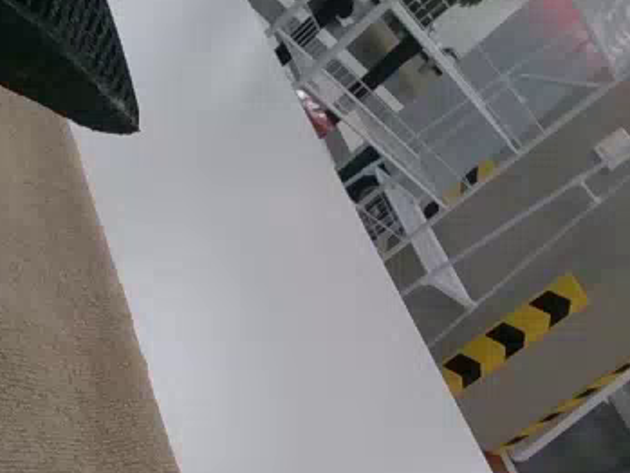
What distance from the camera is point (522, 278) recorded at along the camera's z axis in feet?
7.822

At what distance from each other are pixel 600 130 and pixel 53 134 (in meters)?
2.342

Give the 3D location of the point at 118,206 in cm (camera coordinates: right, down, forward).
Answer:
(-11.0, -1.6, 42.8)

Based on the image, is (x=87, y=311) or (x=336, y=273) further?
(x=336, y=273)

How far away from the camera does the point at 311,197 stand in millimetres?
692

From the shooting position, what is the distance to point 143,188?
463mm

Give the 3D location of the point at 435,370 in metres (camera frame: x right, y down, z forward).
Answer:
(0.110, 0.122, 0.633)

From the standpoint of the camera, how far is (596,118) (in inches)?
96.24

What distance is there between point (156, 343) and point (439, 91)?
272.6 cm

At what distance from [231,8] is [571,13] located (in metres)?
2.189

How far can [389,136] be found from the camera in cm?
215.6

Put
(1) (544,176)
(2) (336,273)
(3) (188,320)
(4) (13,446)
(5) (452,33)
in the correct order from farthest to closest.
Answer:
(5) (452,33) > (1) (544,176) > (2) (336,273) > (3) (188,320) > (4) (13,446)

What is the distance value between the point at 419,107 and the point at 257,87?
89.29 inches

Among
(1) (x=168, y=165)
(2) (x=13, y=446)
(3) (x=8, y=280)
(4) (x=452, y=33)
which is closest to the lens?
(2) (x=13, y=446)

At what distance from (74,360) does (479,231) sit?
7.909 ft

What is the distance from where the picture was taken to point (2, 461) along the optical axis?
240mm

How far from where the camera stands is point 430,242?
7.885 feet

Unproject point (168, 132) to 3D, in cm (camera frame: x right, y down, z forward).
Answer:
(-10.4, -7.4, 54.9)

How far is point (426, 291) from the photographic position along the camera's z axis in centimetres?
256.0

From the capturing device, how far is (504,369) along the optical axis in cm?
246.2

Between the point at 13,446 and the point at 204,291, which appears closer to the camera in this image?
the point at 13,446

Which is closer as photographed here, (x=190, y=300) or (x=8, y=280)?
(x=8, y=280)

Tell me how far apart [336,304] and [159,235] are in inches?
6.83
